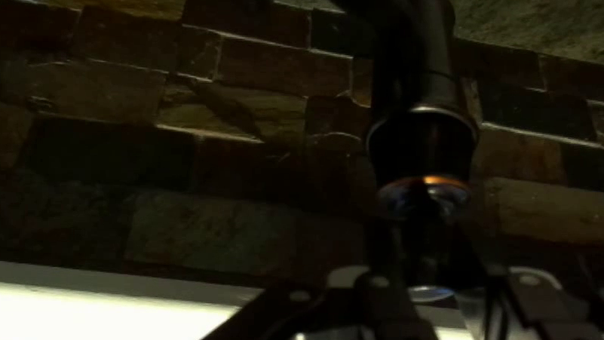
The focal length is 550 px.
Pick the farther one: the spot at pixel (152, 263) or the spot at pixel (254, 44).
A) the spot at pixel (152, 263)
B) the spot at pixel (254, 44)

B)

Pick the farther one: the spot at pixel (134, 102) or the spot at pixel (125, 312).
A) the spot at pixel (125, 312)
B) the spot at pixel (134, 102)

B)

Pick the farther one: the spot at pixel (208, 291) or the spot at pixel (237, 10).
A) the spot at pixel (237, 10)
B) the spot at pixel (208, 291)

A)

Is the spot at pixel (70, 143) more than 60 cm from where the picture was taken?
A) Yes
B) No

B)

How far is the spot at pixel (237, 10) located from the spot at pixel (208, 291)?
A) 11.0 cm
B) 24.2 cm
C) 53.3 cm
D) 5.0 cm

B)

Compute the norm of the vector from the spot at pixel (152, 263) to the spot at pixel (134, 102).
A) 8.1 cm
B) 11.8 cm
C) 5.5 cm

B)

